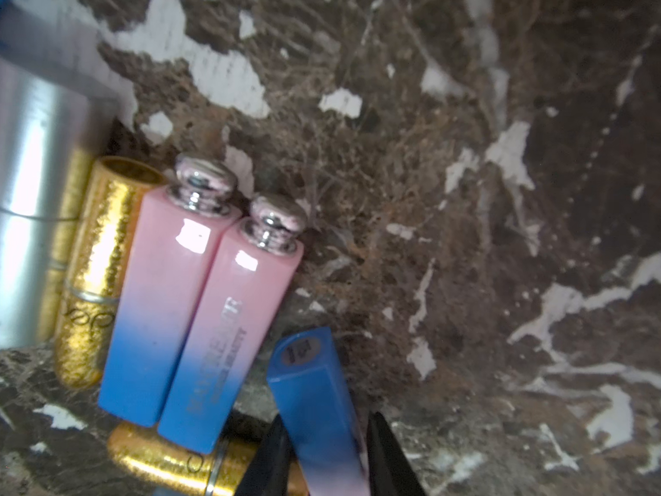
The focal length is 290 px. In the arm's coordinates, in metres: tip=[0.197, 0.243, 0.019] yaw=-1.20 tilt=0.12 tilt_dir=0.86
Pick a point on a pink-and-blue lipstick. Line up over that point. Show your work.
Pink-and-blue lipstick: at (315, 395)
Where the gripper would land: (328, 403)
Offset right in the image ≈ -0.003 m
Offset up in the image ≈ 0.013 m
Image right, in the arm's axes = (cos(yaw), sin(yaw)) = (cos(-1.20), sin(-1.20)) = (0.362, -0.932)
Image up, in the arm's axes = (-sin(yaw), cos(yaw)) = (0.932, 0.362)
Move = offset right * image right + offset up * image up = -0.003 * (0.362, -0.932) + 0.013 * (0.932, 0.362) = (0.011, 0.008) m
New position = tip + move = (0.197, 0.243) + (0.011, 0.008) = (0.208, 0.251) m
Length of the move = sqrt(0.011^2 + 0.008^2) = 0.014 m
Lined up before moving (within 0.02 m)? 0.014 < 0.02, so yes
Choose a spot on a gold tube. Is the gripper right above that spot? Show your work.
Gold tube: at (166, 461)
Where the gripper would land: (328, 403)
Offset right in the image ≈ -0.056 m
Offset up in the image ≈ -0.023 m
Image right, in the arm's axes = (cos(yaw), sin(yaw)) = (cos(-1.20), sin(-1.20)) = (0.362, -0.932)
Image up, in the arm's axes = (-sin(yaw), cos(yaw)) = (0.932, 0.362)
Move = offset right * image right + offset up * image up = -0.056 * (0.362, -0.932) + (-0.023) * (0.932, 0.362) = (-0.042, 0.044) m
New position = tip + move = (0.197, 0.243) + (-0.042, 0.044) = (0.155, 0.287) m
Length of the move = sqrt((-0.042)^2 + 0.044^2) = 0.061 m
Lined up (within 0.02 m)? 0.061 >= 0.02, so no
